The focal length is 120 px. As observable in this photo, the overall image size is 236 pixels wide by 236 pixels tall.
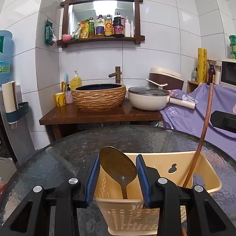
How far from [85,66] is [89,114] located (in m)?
0.542

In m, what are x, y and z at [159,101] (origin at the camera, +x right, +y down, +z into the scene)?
(0.254, -0.102, 0.718)

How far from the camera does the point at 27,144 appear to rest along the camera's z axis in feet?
2.409

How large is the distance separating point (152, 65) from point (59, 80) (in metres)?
0.876

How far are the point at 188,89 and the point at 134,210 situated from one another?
1337 millimetres

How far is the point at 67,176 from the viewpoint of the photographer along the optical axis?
0.956ft

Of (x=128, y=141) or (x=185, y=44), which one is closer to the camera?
(x=128, y=141)

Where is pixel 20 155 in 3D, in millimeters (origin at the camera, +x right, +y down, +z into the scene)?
(-675, 243, 628)

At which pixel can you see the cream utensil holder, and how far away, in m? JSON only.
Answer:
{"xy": [211, 184], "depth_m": 0.101}

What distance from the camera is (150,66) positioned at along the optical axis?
105.8 centimetres

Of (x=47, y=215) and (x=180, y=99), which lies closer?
(x=47, y=215)

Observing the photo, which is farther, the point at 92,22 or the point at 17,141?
the point at 92,22

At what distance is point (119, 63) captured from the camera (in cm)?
103.5

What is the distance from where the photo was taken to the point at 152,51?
3.303 ft

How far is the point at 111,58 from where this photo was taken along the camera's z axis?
39.81 inches

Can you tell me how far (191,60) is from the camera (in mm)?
1038

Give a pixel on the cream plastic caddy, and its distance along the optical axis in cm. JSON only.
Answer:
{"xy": [207, 171], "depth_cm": 11.7}

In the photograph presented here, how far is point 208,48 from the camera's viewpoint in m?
0.865

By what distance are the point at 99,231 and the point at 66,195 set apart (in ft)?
0.631

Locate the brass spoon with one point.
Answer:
(118,167)
